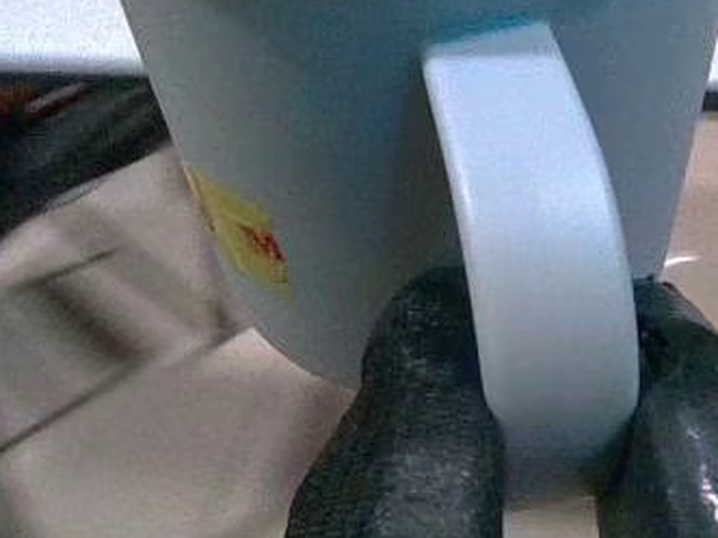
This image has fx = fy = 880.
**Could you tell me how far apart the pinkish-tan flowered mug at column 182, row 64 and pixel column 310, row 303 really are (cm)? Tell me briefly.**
I can't tell, because I don't see any pinkish-tan flowered mug.

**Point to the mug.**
column 420, row 16

